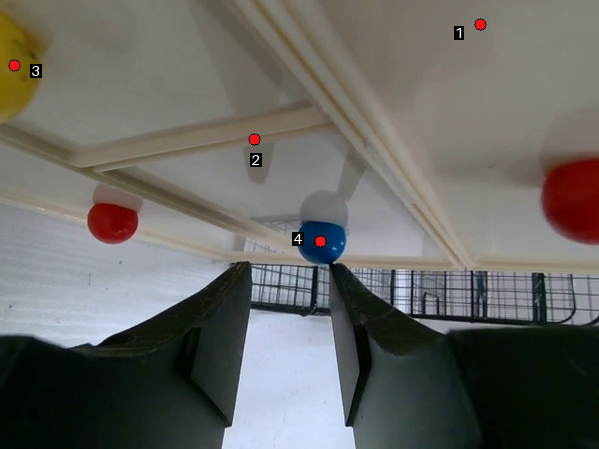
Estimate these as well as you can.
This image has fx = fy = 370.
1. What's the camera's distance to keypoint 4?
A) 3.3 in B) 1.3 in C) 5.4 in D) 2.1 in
C
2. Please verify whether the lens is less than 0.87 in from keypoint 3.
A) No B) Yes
A
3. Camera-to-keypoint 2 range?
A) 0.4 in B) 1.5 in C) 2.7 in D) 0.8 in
C
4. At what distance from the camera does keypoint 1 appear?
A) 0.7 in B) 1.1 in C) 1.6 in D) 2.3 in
C
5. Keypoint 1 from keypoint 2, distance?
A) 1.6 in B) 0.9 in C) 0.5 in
A
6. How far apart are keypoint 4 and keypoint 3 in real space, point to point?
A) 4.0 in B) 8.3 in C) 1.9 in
A
